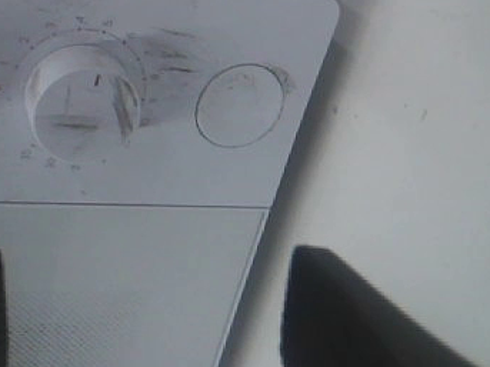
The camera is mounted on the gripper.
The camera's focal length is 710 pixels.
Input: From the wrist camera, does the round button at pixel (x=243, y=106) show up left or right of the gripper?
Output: From what I can see, right.
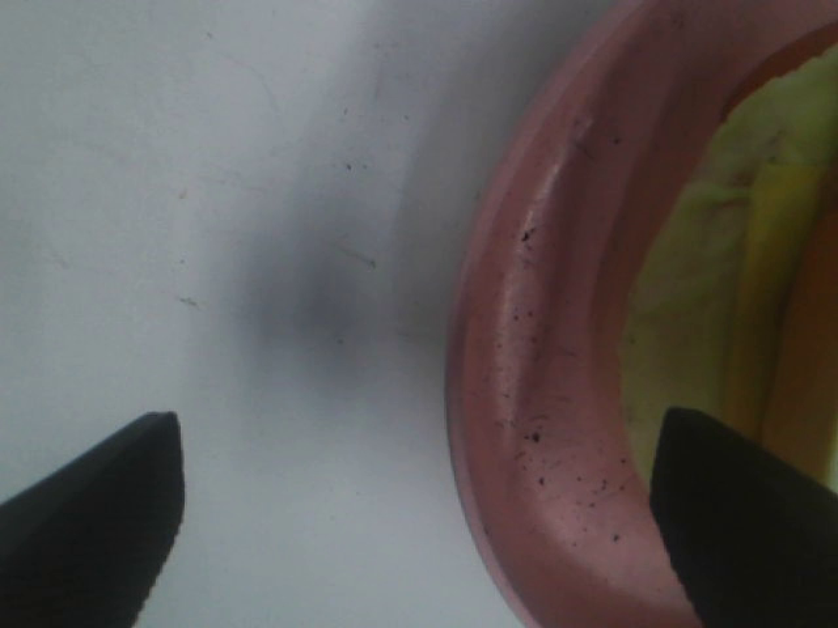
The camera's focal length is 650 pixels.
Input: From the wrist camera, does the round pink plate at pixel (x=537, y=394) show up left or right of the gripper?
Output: From what I can see, right.
